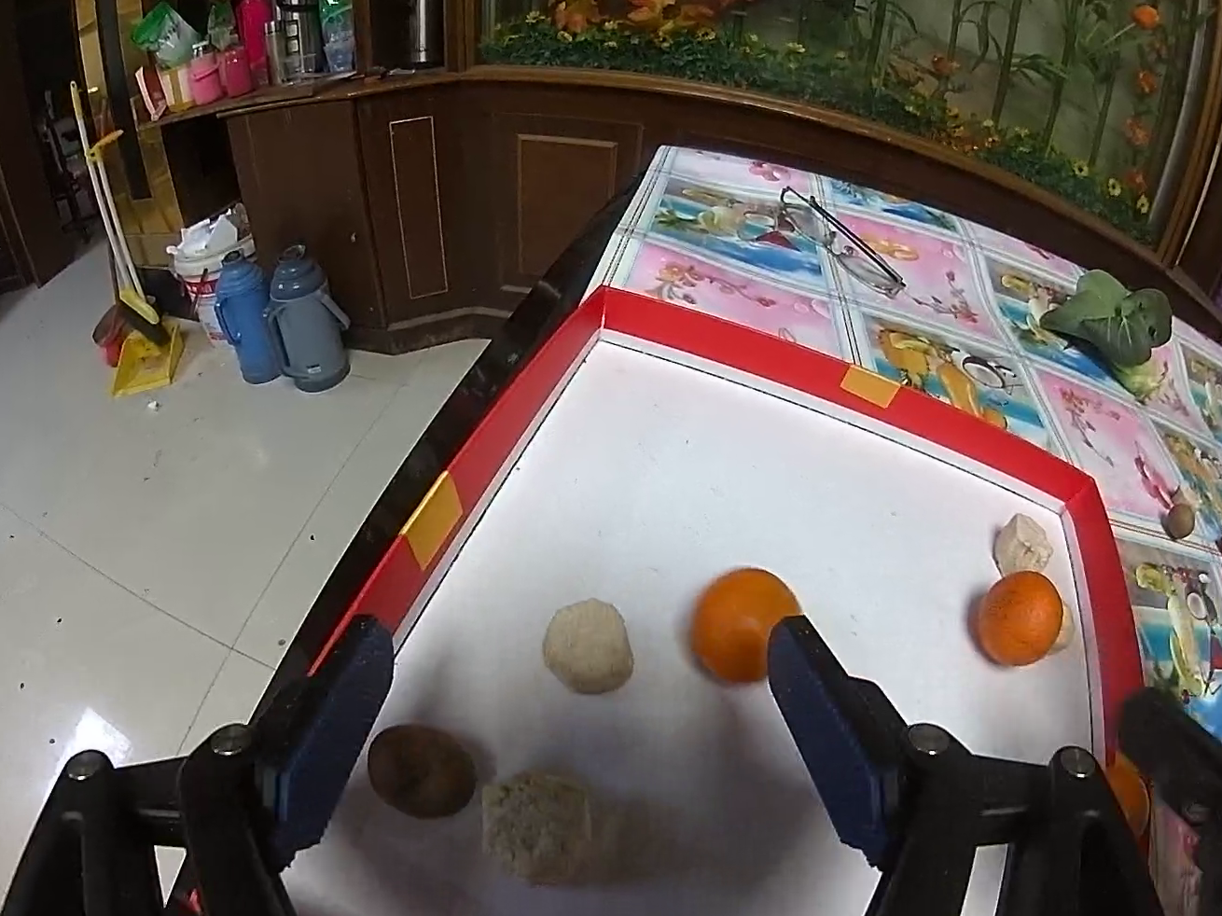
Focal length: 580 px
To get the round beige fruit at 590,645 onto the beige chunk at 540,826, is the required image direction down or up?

down

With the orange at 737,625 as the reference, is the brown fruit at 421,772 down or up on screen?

down

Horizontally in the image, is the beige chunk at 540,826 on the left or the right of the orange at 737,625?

left

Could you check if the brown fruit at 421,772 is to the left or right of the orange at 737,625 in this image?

left

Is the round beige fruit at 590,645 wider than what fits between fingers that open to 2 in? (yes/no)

no

